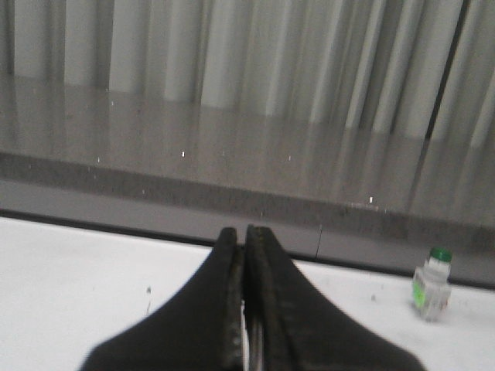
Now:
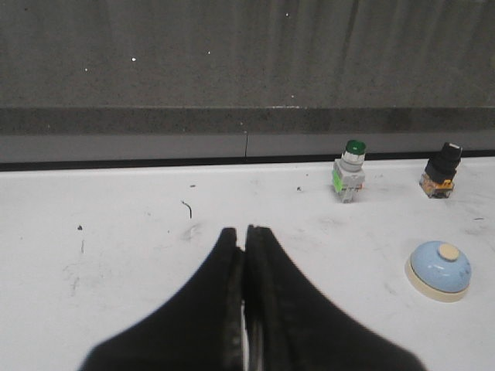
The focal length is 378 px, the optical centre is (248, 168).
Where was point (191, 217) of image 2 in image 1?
hidden
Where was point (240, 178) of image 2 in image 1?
[309, 275]
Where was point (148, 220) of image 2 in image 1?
hidden
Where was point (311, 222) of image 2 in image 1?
[388, 332]
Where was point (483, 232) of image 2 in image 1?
out of view
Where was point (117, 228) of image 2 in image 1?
hidden
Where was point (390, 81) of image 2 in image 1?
[472, 204]
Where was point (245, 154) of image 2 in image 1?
[317, 252]
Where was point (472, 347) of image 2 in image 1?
out of view
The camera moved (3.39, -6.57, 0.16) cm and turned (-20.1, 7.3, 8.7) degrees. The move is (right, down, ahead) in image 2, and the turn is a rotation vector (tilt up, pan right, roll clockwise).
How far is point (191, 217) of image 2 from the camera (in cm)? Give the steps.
In image 1: hidden, so can't triangulate
Depth by eye ≈ 46.6 cm
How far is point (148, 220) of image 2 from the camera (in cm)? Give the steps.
In image 1: hidden, so can't triangulate
Depth by eye ≈ 45.8 cm
